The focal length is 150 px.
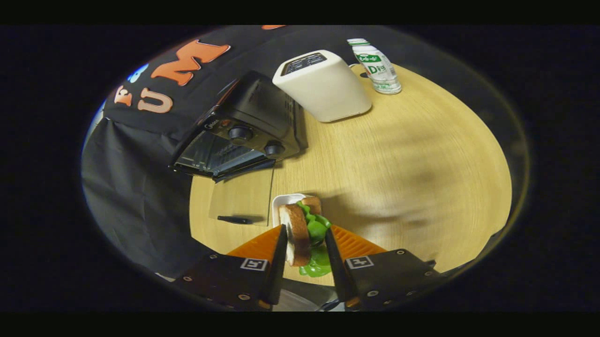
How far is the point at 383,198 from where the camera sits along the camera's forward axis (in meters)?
0.20

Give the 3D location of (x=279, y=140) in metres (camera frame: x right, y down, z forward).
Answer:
(-0.040, -0.063, 0.240)

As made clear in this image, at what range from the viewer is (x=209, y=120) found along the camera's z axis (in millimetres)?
164

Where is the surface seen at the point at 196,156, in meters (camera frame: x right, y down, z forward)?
(-0.346, -0.067, 0.403)

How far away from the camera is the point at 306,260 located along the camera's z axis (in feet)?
0.41

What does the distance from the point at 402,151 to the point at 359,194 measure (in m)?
0.11

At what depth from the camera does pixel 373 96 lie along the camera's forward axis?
256mm

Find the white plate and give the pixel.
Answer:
(287, 201)

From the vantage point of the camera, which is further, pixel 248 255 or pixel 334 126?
pixel 334 126

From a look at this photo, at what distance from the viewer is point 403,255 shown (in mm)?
66

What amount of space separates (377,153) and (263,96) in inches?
8.93

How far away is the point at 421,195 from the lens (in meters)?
0.17

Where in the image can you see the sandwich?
[300, 229]

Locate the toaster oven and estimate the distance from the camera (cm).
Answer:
(241, 128), 19.3 cm

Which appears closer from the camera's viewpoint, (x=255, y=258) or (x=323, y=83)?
(x=255, y=258)

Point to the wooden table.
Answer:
(398, 155)

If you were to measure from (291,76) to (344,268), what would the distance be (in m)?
0.26

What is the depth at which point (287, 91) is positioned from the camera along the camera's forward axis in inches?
8.49

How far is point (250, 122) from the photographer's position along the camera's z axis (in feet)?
0.64

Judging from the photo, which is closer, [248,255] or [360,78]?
[248,255]

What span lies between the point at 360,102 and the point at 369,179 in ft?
0.51
